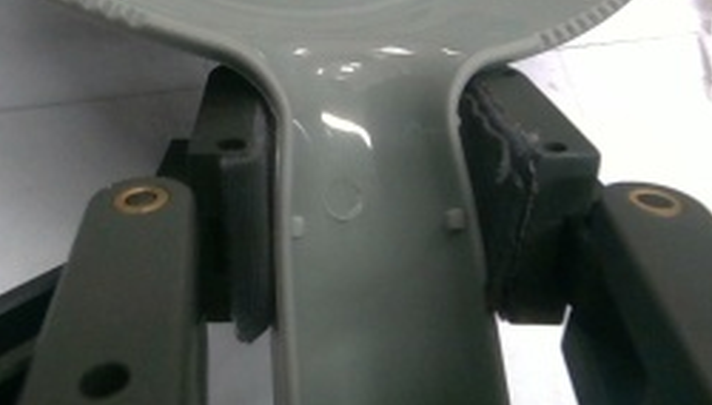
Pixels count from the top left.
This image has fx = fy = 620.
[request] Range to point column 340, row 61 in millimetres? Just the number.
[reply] 102
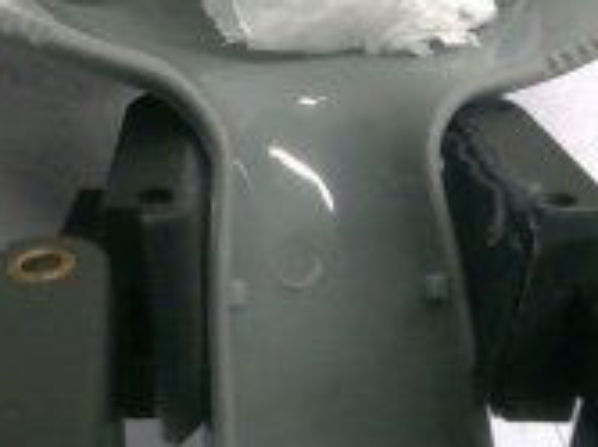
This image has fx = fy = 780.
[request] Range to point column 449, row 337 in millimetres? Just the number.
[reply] 84
